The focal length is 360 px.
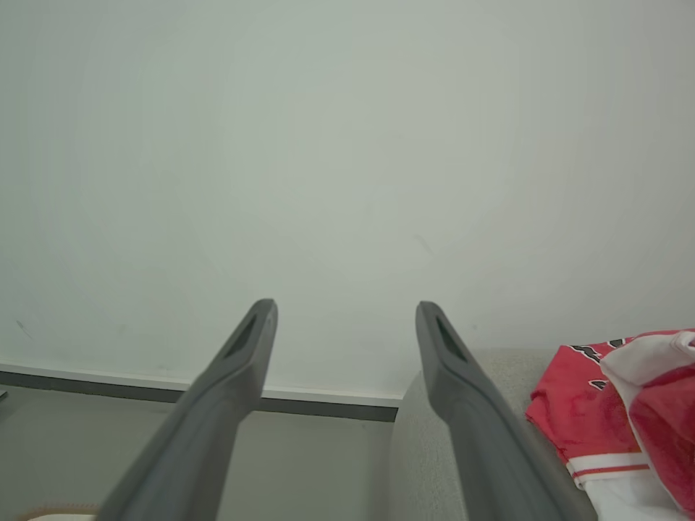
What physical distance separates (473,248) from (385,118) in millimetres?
272

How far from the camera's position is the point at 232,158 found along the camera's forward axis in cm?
61.0

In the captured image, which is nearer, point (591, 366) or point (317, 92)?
point (591, 366)

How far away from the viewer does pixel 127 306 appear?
72.2 cm

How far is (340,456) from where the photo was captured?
67.3 centimetres

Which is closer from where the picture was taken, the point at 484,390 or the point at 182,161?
the point at 484,390

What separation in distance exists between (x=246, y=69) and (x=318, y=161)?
0.598ft

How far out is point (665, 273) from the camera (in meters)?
0.614

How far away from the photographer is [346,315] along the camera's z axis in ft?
2.282

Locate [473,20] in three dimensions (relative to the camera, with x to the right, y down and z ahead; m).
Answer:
(0.187, -0.357, 0.516)

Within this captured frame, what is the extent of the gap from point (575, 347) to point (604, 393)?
0.086 metres

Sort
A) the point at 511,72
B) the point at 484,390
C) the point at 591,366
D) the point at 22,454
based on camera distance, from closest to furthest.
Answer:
the point at 484,390 < the point at 591,366 < the point at 511,72 < the point at 22,454

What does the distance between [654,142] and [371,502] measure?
0.745m

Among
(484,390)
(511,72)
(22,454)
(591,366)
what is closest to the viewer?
(484,390)

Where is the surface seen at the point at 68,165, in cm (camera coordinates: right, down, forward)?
(-50.7, -17.3, 63.2)

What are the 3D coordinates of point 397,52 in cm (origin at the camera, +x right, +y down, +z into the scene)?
(7.6, -31.9, 53.9)

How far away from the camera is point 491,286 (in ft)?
2.141

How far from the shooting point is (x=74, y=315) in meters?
0.737

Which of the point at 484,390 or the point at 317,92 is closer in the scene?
the point at 484,390

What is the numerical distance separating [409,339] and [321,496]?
0.314 m

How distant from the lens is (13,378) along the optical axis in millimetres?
789

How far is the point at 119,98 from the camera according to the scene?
589mm

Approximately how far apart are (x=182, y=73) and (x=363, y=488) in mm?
762
